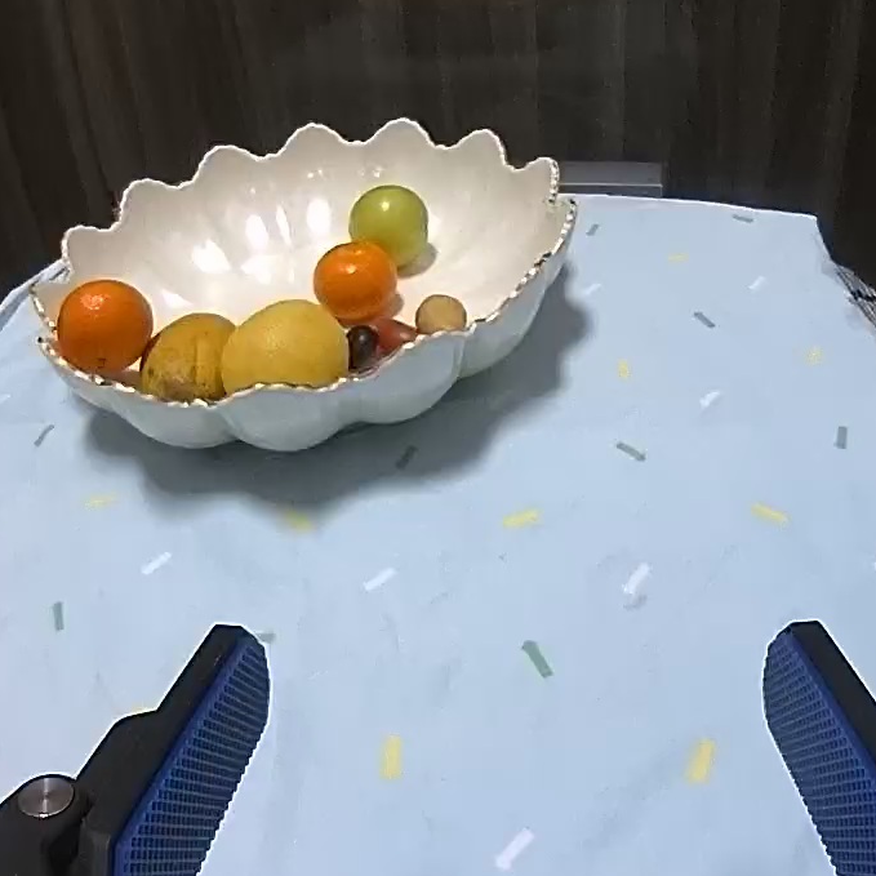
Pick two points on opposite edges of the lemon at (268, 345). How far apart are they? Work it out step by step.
Actual size: about 5.4 cm
Endpoints: (224, 348), (346, 340)
Apparent size = sqrt((346 - 224)^2 + (348 - 340)^2) = 122 px
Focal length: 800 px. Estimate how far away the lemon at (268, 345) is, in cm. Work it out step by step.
Depth = focal length * actual size / apparent size = 800 * 5.4 / 122 = 35.4 cm
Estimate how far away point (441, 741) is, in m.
0.238
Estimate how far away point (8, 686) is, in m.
0.248
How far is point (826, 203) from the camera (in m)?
0.727
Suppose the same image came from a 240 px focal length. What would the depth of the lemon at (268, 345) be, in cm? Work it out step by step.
Depth = focal length * actual size / apparent size = 240 * 5.4 / 122 = 10.6 cm
